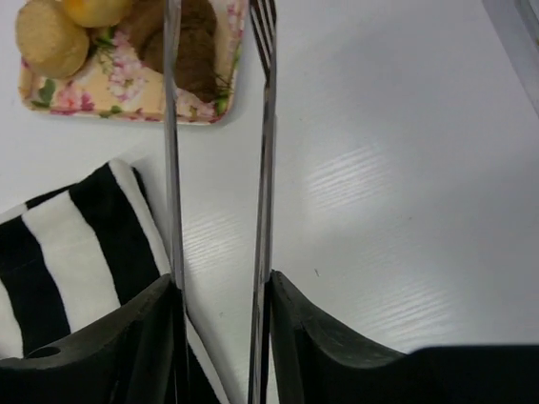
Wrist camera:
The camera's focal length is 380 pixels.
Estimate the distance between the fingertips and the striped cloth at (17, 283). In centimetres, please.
around 30.2 centimetres
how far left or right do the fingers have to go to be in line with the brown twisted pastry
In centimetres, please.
left by 2.6 centimetres
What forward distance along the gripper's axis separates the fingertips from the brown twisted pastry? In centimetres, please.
around 20.8 centimetres
